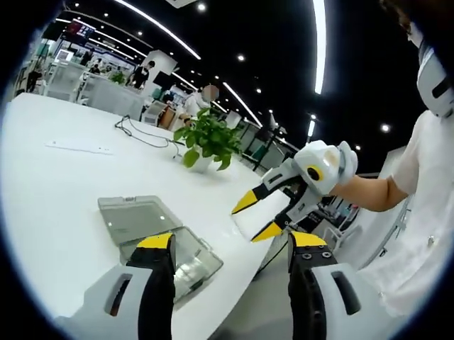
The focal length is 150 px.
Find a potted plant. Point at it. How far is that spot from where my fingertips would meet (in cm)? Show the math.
Where the fingertips would meet: at (234, 239), depth ≈ 11.6 cm
Potted plant: at (211, 142), depth ≈ 68.6 cm
Forward = object depth - fingertip depth = 68.6 - 11.6 = 57.0 cm
Right of the fingertips ≈ -8.9 cm
Down from the fingertips ≈ -18.6 cm
Distance = √(forward² + right² + down²) = √(57.0² + (-8.9)² + (-18.6)²) = 60.6 cm
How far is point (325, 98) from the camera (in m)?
2.629
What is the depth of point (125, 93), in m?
0.811
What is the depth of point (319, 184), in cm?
18.3
